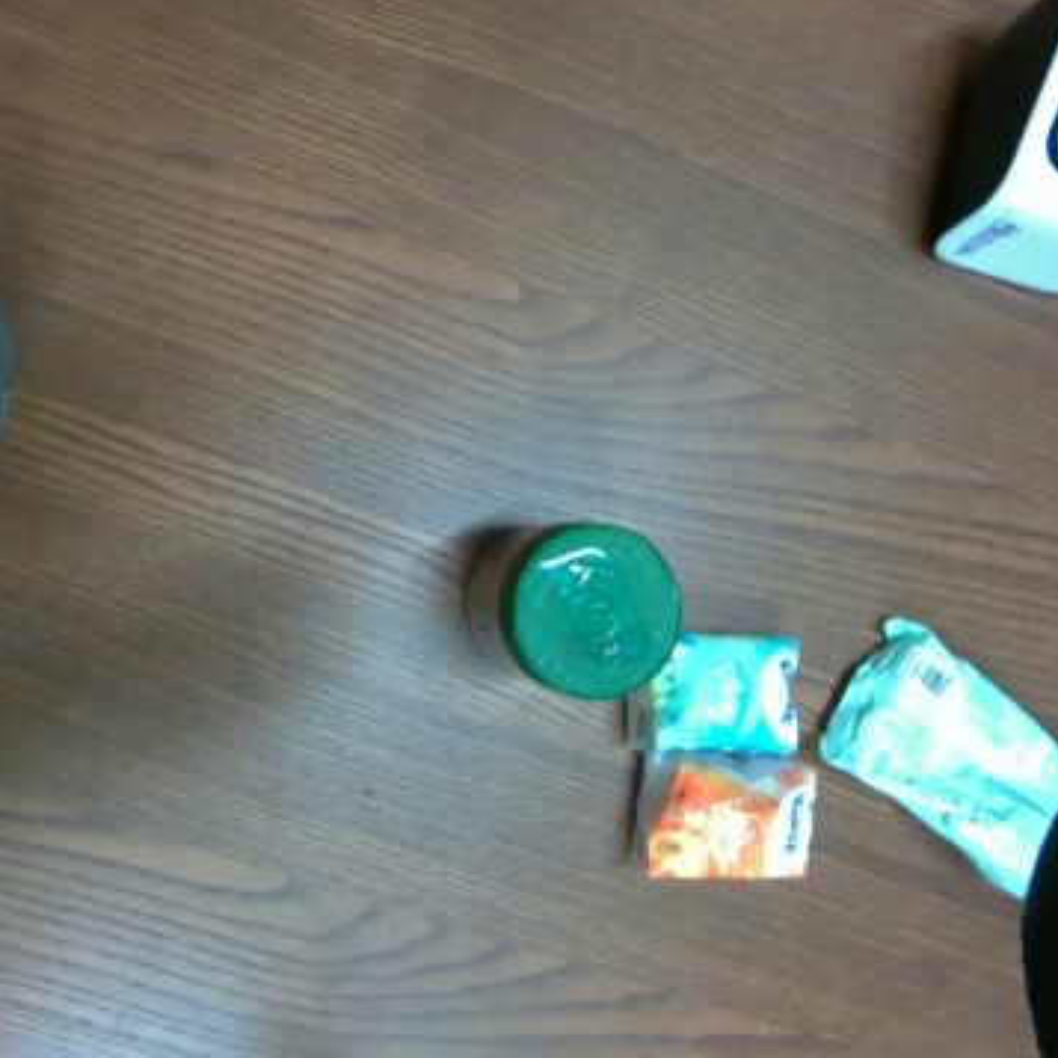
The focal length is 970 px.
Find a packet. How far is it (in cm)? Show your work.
Pixel: (724, 822)
Edges: (637, 811), (809, 825)
Size in pixels = √((809 - 637)² + (825 - 811)²) = 173 px
Physical size ≈ 7.3 cm
Distance from the camera = focal length · physical size / size in pixels = 970 · 7.3 / 173 = 40.9 cm
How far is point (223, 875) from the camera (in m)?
0.412
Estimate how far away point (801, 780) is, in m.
0.427
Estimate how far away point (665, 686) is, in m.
0.414
